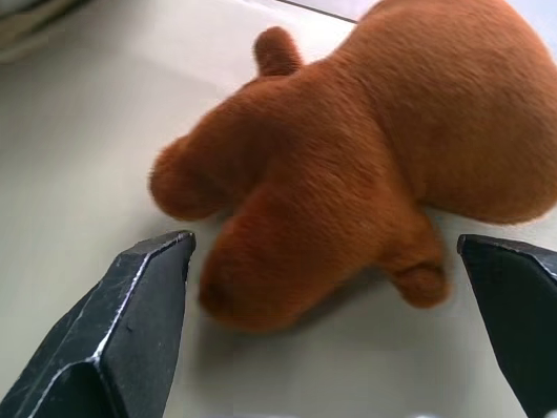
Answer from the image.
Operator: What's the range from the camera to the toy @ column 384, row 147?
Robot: 90 mm
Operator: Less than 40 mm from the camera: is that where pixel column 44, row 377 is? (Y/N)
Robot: N
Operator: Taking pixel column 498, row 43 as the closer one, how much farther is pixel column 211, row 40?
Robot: 81 mm
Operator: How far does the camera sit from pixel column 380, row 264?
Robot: 100 mm
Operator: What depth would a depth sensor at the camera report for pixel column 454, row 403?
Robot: 93 mm
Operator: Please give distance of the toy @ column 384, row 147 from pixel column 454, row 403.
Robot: 60 mm
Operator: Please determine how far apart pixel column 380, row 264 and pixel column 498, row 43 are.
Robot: 56 mm
